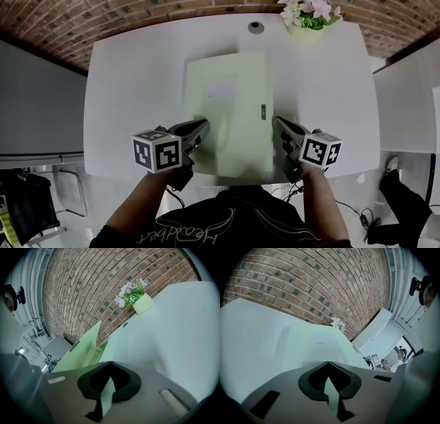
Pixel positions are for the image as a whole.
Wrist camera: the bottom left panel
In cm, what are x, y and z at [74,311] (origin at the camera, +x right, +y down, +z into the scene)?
(-44.3, -30.6, 53.2)

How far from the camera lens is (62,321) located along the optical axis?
2.297 ft

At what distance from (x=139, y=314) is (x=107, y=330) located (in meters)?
0.377

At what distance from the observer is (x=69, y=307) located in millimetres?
517

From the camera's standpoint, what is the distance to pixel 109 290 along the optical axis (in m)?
0.337

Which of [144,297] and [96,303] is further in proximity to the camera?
[96,303]

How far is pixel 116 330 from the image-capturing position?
0.479 m

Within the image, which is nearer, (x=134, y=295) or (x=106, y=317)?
(x=134, y=295)

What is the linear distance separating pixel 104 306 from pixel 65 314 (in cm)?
63.8

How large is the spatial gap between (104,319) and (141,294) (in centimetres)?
38.2

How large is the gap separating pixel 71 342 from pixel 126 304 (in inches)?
51.05

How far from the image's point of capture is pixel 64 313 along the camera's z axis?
1.923ft

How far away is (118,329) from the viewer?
0.456 m

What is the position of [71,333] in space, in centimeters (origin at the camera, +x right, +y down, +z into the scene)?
(-68.7, -5.0, 81.0)

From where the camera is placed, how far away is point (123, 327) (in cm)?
37.1

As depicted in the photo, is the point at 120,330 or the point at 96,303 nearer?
the point at 120,330

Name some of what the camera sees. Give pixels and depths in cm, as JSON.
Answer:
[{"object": "pot", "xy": [137, 299], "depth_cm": 22.8}]

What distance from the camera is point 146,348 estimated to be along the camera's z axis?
11.4 centimetres
